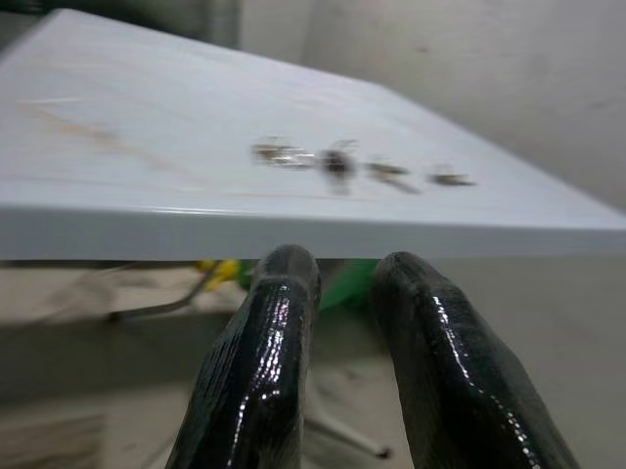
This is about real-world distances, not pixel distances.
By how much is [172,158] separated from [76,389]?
0.793 m

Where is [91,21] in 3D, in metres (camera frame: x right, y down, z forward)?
(-0.436, -0.414, 0.759)

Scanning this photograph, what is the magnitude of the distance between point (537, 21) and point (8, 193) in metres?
1.001

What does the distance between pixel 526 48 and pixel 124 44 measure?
32.13 inches

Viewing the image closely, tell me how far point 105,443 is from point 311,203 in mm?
787

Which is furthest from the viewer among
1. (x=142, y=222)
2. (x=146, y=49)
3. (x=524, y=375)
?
(x=146, y=49)

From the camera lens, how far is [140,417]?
0.859 m

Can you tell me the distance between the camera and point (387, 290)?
3.58 inches

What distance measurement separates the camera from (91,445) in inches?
31.58

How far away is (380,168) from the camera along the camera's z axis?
0.441 m

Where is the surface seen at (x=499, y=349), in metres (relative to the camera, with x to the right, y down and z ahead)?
(0.029, 0.018, 0.064)

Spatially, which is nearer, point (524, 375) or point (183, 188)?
point (524, 375)

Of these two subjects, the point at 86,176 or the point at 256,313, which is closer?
the point at 256,313

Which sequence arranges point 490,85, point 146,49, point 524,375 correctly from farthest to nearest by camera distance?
point 490,85 > point 146,49 > point 524,375

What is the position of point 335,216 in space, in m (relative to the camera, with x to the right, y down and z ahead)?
(0.014, -0.016, 0.318)

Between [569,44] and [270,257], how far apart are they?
979 mm

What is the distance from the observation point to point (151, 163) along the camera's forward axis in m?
0.314

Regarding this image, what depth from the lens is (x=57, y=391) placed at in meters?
0.864

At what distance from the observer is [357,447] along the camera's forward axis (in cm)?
90.9

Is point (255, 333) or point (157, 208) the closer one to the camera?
point (255, 333)

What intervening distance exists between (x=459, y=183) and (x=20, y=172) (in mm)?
419

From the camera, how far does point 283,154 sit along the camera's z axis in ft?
1.308

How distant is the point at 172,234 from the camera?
274 mm
